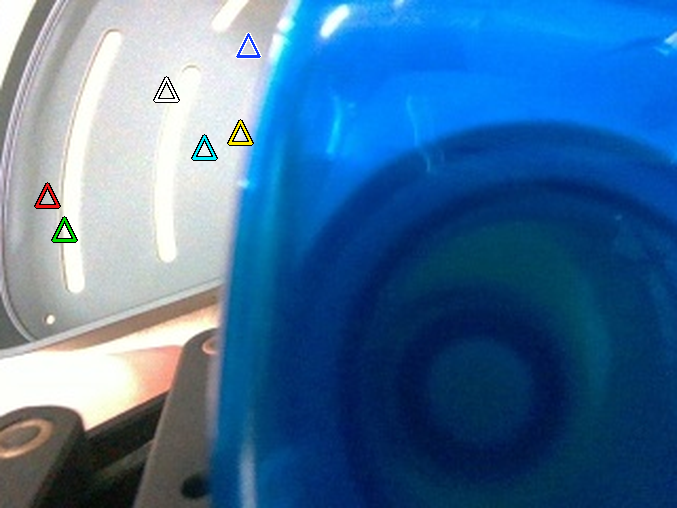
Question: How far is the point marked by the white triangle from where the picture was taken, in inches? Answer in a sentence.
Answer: From the viewpoint of this photo, the point marked by the white triangle is 8.3 inches away.

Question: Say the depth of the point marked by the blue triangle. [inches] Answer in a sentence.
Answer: The distance between the camera and the point marked by the blue triangle comes out to 8.3 inches.

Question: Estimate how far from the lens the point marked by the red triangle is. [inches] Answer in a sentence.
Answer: The estimated depth of the point marked by the red triangle from the camera is 8.1 inches.

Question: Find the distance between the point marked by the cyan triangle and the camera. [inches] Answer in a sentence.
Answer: The range from the camera to the point marked by the cyan triangle is 8.1 inches.

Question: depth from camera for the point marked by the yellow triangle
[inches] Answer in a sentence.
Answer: Looking through the camera, the point marked by the yellow triangle is about 8.1 inches away.

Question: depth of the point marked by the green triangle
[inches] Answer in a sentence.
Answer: The point marked by the green triangle appears at a camera distance of 8.0 inches.

